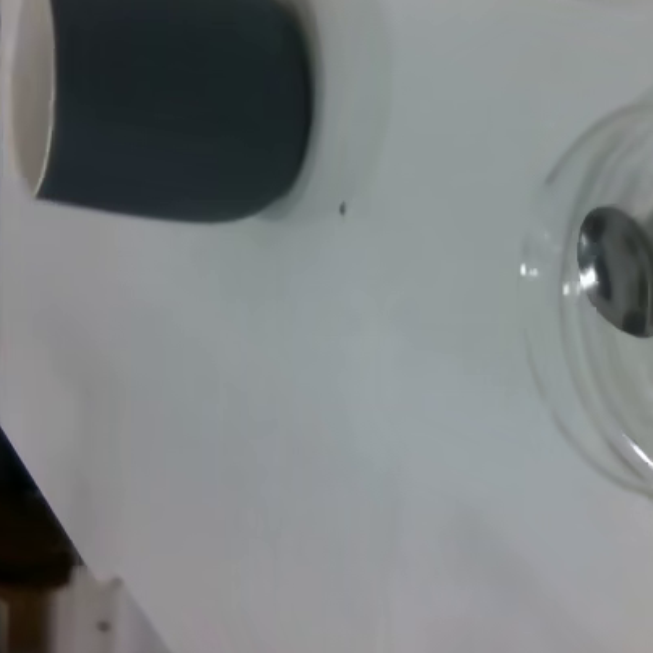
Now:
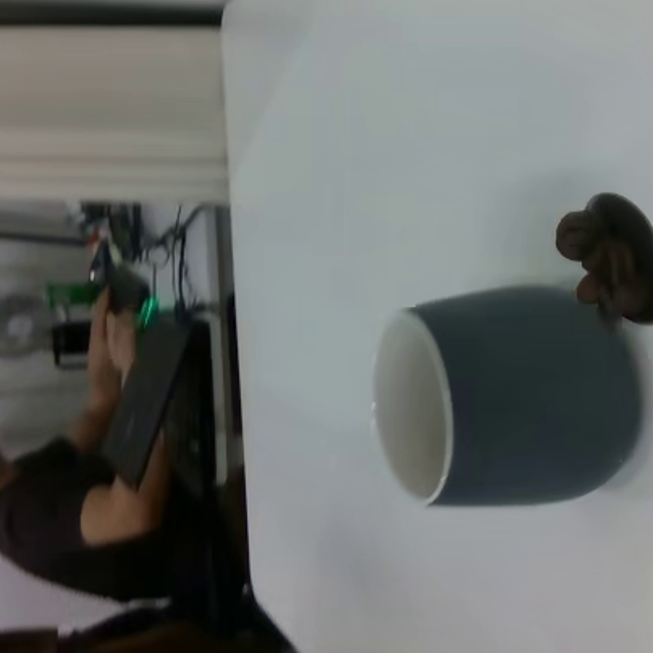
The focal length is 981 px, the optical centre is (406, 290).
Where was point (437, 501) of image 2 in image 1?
[46, 193]
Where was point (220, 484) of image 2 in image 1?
hidden
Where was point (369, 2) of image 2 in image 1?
out of view
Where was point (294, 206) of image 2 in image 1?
out of view
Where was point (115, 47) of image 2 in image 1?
out of view
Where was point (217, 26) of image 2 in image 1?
out of view
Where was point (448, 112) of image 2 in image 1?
out of view
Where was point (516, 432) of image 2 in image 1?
[137, 107]
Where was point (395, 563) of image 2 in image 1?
[105, 353]
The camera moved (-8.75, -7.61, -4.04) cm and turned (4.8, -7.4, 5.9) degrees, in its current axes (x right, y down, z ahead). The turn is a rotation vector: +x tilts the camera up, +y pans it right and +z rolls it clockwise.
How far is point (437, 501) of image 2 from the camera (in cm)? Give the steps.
Same point in image 1: (46, 193)
Lens distortion: small
Corrected for the turn = (46, 193) rotated by (-4.8, 7.4, -5.9) degrees = (181, 307)
Shift in x = 181 - 437 = -256 px
Pixels from centre = 181 - 406 = -225 px
Depth = (focal length * move right - pixels from centre * move ahead) / shift = (981 * (-8.75) - (-225) * (-4.04)) / (-256) = (-8583.75 - 909) / (-256) = -9492.75 / (-256) = 37.1 cm
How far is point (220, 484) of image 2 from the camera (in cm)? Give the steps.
Same point in image 1: hidden, so can't triangulate
Depth ~ 138.0 cm
